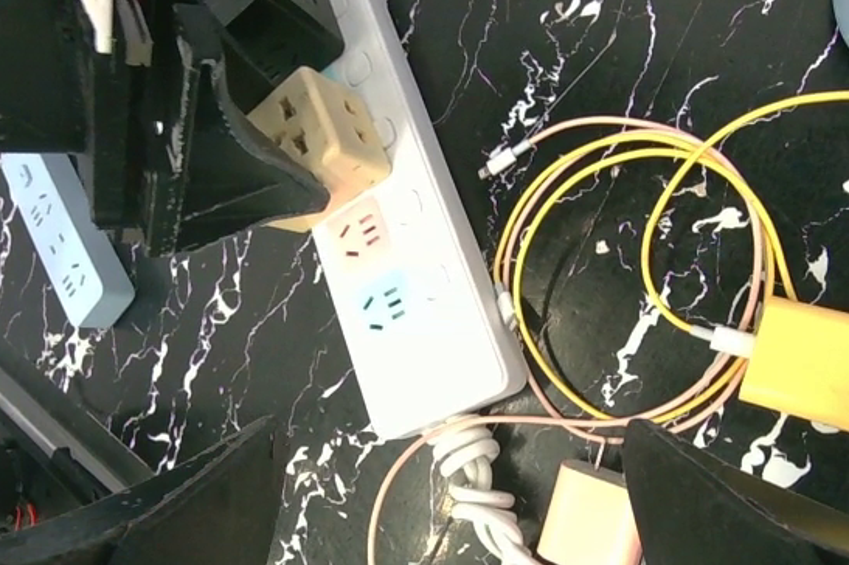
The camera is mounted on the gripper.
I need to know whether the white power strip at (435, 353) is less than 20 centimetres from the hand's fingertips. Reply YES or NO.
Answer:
YES
